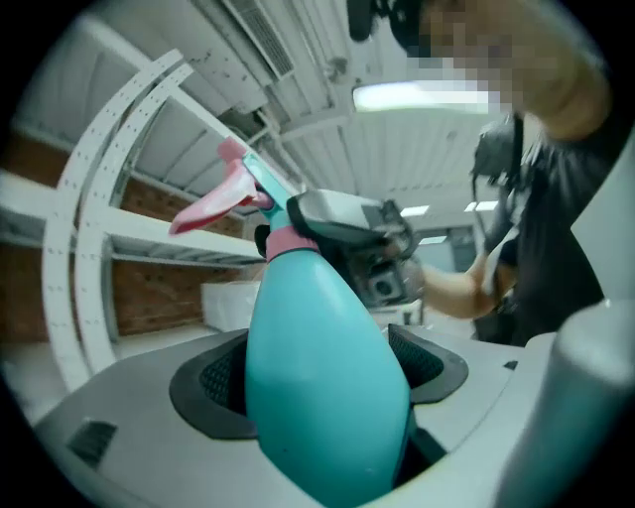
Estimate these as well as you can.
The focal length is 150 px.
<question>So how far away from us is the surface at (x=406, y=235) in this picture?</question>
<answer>That's 14.7 centimeters.</answer>
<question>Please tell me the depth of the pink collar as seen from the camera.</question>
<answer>Maybe 10.0 centimeters.</answer>
